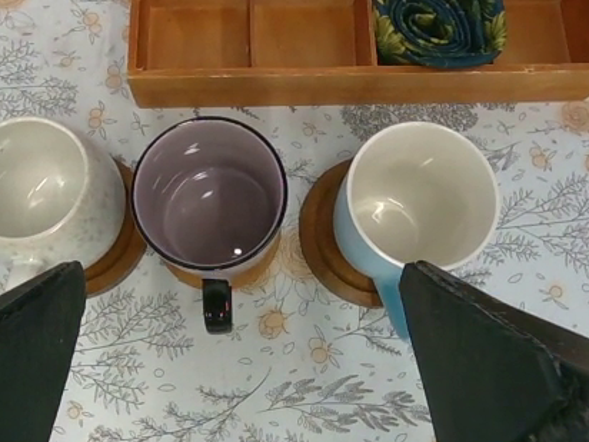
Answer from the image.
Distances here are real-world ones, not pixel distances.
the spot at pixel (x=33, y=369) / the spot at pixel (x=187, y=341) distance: 10.9 inches
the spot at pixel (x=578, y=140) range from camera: 17.4 inches
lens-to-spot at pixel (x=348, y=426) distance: 14.9 inches
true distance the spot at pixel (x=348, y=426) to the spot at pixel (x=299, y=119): 8.7 inches
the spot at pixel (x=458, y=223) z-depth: 13.4 inches
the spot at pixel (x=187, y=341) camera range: 15.0 inches
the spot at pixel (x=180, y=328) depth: 15.1 inches
